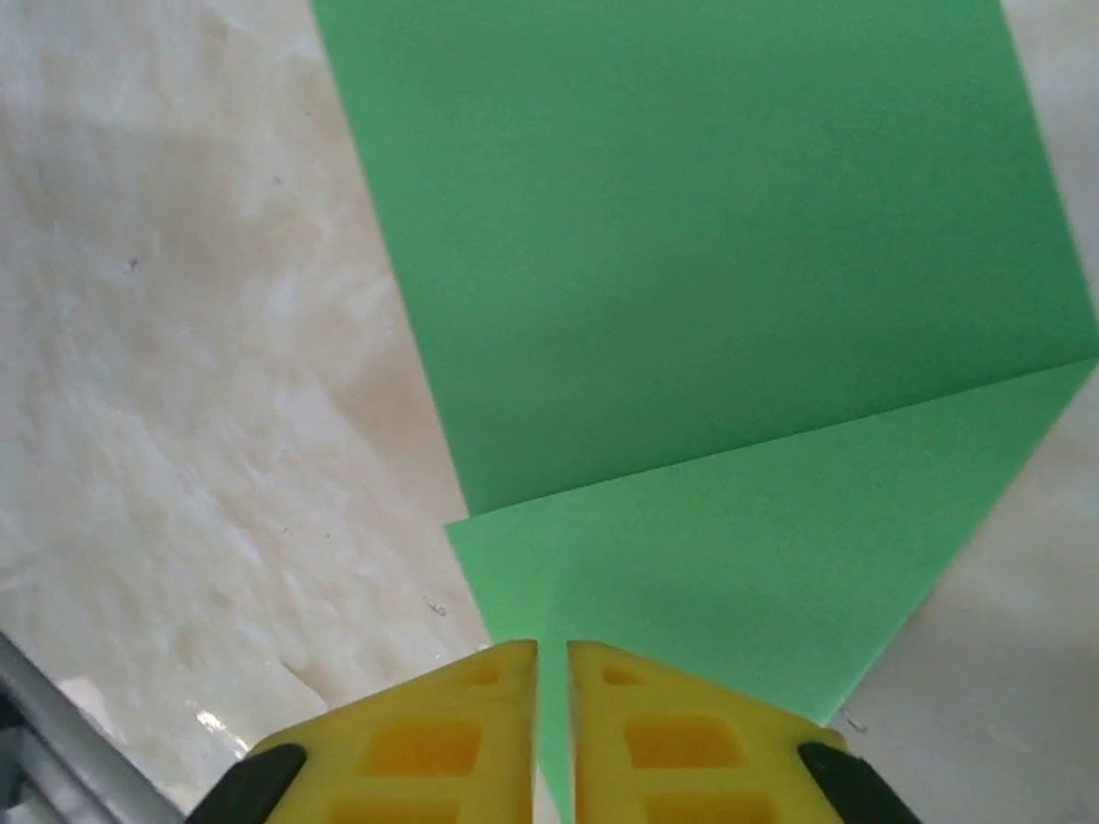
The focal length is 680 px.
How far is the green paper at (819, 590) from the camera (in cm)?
10.4
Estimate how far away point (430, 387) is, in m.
0.140
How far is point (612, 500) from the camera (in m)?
0.119
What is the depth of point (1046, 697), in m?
0.090
